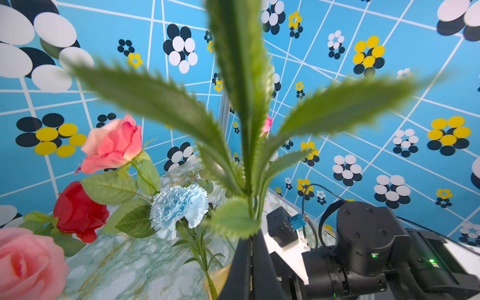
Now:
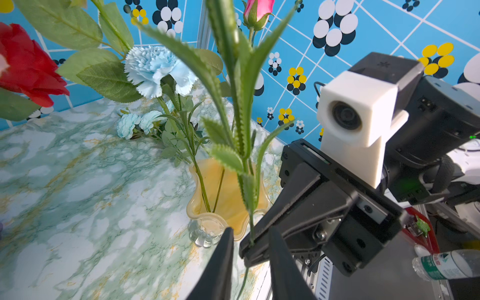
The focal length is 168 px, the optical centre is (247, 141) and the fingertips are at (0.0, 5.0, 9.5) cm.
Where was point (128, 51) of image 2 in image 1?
[155, 195]
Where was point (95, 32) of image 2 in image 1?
[133, 187]
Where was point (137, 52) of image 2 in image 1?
[160, 199]
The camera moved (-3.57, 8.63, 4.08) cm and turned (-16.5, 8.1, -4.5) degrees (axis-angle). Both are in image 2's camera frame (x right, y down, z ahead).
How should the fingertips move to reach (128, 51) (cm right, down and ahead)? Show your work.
In image 1: (155, 195)
Lens distortion: small, but non-square pixels can throw off triangulation
Depth ≈ 19.5 cm
Right of the camera ≈ -13.9 cm
Down from the camera ≈ -9.7 cm
Offset = (right, down, depth) − fingertips = (-13.9, -9.7, 19.5) − (0.0, 5.0, 9.5) = (-13.9, -14.7, 10.0) cm
If I closed now, would that point be between the fingertips? no
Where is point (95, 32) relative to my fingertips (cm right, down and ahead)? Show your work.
In image 1: (133, 187)
Lens distortion: small, but non-square pixels can throw off triangulation
Depth ≈ 17.3 cm
Right of the camera ≈ -15.8 cm
Down from the camera ≈ -10.4 cm
Offset = (right, down, depth) − fingertips = (-15.8, -10.4, 17.3) − (0.0, 5.0, 9.5) = (-15.8, -15.4, 7.8) cm
If I closed now, would that point be between the fingertips? no
